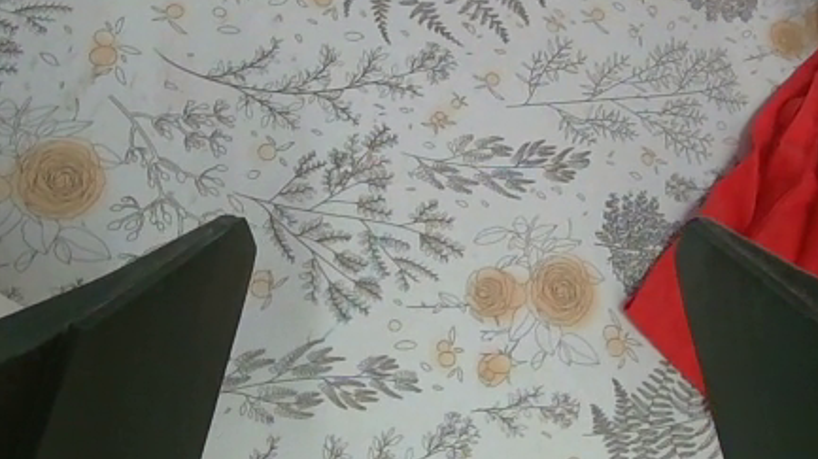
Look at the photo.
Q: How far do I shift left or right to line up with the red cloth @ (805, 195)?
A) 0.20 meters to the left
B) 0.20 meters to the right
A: B
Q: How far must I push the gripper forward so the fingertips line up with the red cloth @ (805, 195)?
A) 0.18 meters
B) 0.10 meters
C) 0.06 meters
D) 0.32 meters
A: A
